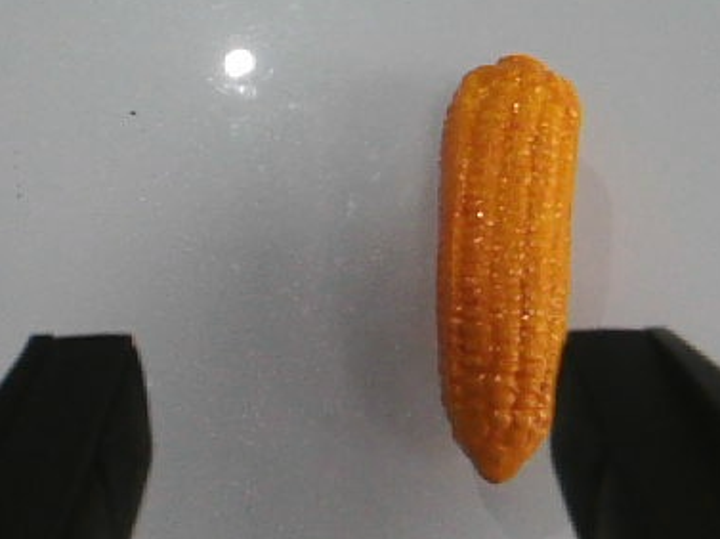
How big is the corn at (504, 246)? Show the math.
Real size ≈ 13.7 cm
Opposite edges: (491, 480), (515, 56)
Apparent size = sqrt((515 - 491)^2 + (480 - 56)^2) = 425 px
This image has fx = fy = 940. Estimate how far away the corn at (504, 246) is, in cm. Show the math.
Distance from the camera = focal length * real size / apparent size = 940 * 13.7 / 425 = 30.3 cm
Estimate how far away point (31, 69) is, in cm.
39.4
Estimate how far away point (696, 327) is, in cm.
31.8
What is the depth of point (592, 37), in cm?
36.7
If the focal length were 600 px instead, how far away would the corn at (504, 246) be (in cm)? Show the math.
Distance from the camera = focal length * real size / apparent size = 600 * 13.7 / 425 = 19.3 cm
